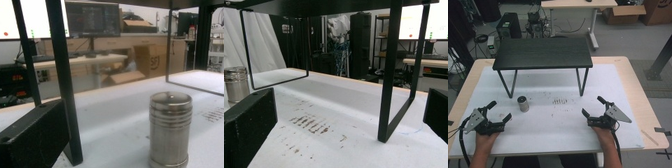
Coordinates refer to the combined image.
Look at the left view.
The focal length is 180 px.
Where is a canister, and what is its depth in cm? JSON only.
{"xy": [169, 134], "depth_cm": 16.4}
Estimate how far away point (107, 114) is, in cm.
32.8
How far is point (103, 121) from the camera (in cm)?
30.4
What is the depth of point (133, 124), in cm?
29.1
